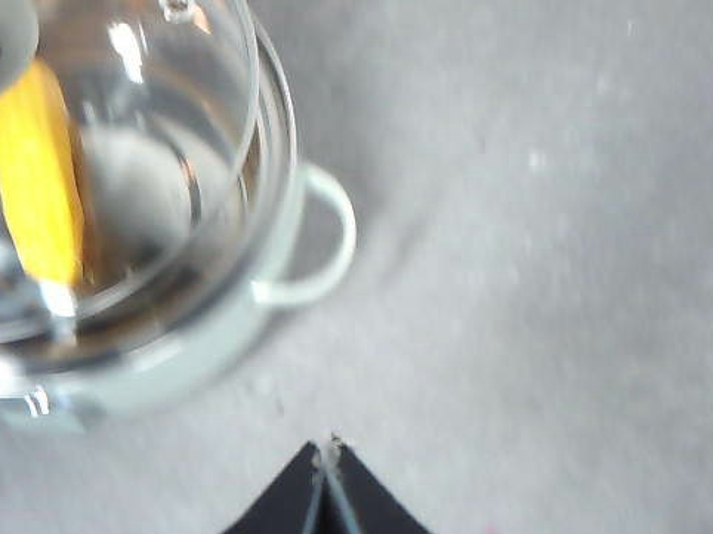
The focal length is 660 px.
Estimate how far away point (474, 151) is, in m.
0.477
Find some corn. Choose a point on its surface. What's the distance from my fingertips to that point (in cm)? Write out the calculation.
Where the fingertips would meet: pixel (330, 457), depth: about 13.4 cm
Corn: pixel (36, 170), depth: about 33.2 cm
Ahead = object depth - fingertip depth = 33.2 - 13.4 = 19.8 cm
Right of the fingertips: about -14.6 cm
Down from the fingertips: about -10.4 cm
Total distance = sqrt(ahead^2 + right^2 + down^2) = sqrt(19.8^2 + (-14.6)^2 + (-10.4)^2) = 26.7 cm
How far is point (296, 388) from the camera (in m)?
0.430
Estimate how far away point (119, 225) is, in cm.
41.5
